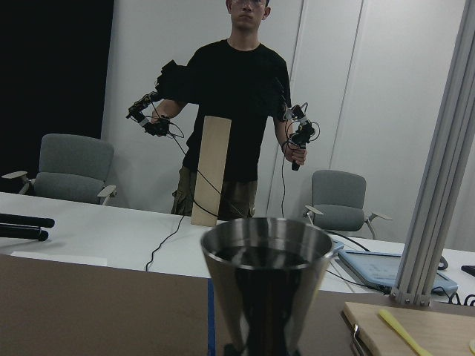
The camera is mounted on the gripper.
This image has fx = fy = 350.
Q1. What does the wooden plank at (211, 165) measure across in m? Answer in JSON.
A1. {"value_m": 0.087}

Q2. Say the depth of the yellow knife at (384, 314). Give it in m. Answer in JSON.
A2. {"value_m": 0.575}

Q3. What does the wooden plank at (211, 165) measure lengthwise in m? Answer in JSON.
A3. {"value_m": 0.393}

